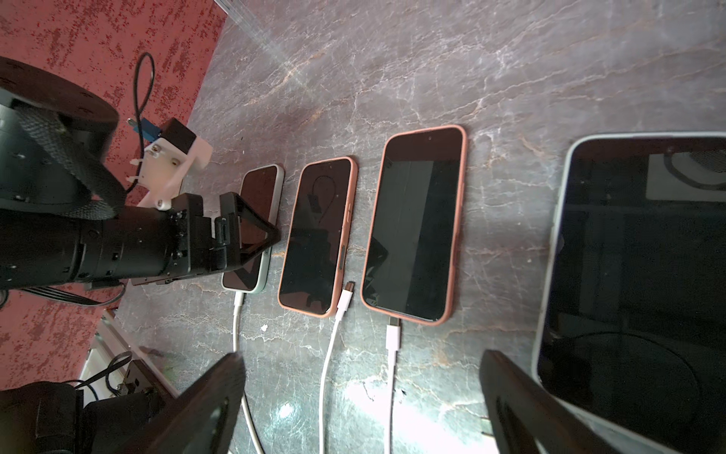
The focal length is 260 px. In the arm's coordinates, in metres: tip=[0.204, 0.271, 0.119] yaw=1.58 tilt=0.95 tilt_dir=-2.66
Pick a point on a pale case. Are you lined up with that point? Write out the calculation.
Pale case: at (266, 263)
Spot straight below the gripper: (442, 346)
Error right in the picture ≈ -0.196 m
Error up in the picture ≈ 0.076 m
Picture right, in the arm's axes = (cos(yaw), sin(yaw)) = (cos(1.58), sin(1.58)) = (-0.009, 1.000)
Picture up, in the arm's axes = (-sin(yaw), cos(yaw)) = (-1.000, -0.009)
Move = error right * picture right + error up * picture up = -0.196 * (-0.009, 1.000) + 0.076 * (-1.000, -0.009) = (-0.074, -0.197) m
New position = tip + move = (0.204, 0.271) + (-0.074, -0.197) = (0.130, 0.074) m
Distance to move = sqrt((-0.074)^2 + (-0.197)^2) = 0.210 m
Lined up (within 0.02 m)? 0.210 >= 0.02, so no
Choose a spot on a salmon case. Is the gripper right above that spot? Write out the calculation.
Salmon case: at (318, 235)
Spot straight below the gripper: (442, 346)
Error right in the picture ≈ -0.115 m
Error up in the picture ≈ 0.094 m
Picture right, in the arm's axes = (cos(yaw), sin(yaw)) = (cos(1.58), sin(1.58)) = (-0.009, 1.000)
Picture up, in the arm's axes = (-sin(yaw), cos(yaw)) = (-1.000, -0.009)
Move = error right * picture right + error up * picture up = -0.115 * (-0.009, 1.000) + 0.094 * (-1.000, -0.009) = (-0.093, -0.116) m
New position = tip + move = (0.204, 0.271) + (-0.093, -0.116) = (0.111, 0.155) m
Distance to move = sqrt((-0.093)^2 + (-0.116)^2) = 0.149 m
Lined up (within 0.02 m)? 0.149 >= 0.02, so no
